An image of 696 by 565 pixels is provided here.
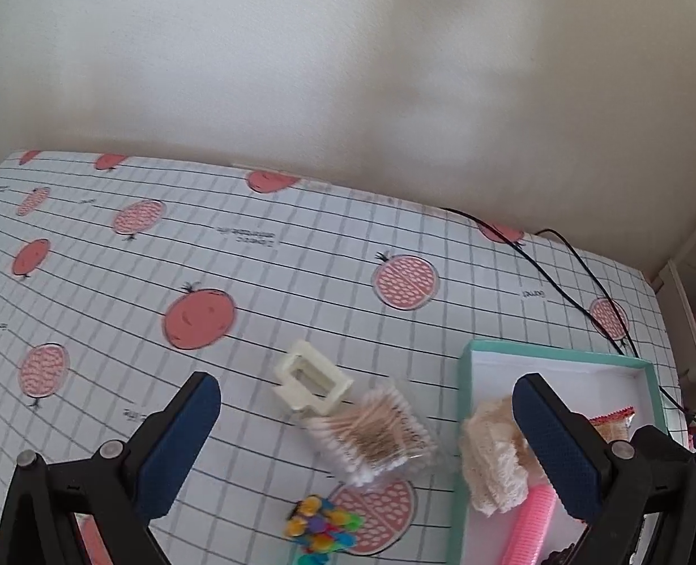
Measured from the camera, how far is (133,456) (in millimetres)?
63

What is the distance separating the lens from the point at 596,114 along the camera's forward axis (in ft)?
1.014

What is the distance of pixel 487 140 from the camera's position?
38.8cm

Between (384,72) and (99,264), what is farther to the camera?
(384,72)

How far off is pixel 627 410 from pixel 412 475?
0.203 metres

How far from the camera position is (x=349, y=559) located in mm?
184

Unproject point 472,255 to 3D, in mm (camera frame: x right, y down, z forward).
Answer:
(136, -30, 366)

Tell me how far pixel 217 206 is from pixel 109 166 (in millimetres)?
236

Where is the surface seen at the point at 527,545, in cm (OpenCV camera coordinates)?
(12.2, 18.5, 16.6)

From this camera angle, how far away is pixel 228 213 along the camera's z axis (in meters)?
0.375

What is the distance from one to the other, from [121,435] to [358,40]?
45.9 centimetres

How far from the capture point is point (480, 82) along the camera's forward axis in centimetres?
33.5

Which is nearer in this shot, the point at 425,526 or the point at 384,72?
the point at 425,526

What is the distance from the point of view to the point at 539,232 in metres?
0.453

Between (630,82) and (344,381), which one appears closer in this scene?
(344,381)

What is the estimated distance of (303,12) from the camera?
0.313m

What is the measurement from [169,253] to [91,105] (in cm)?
42.5
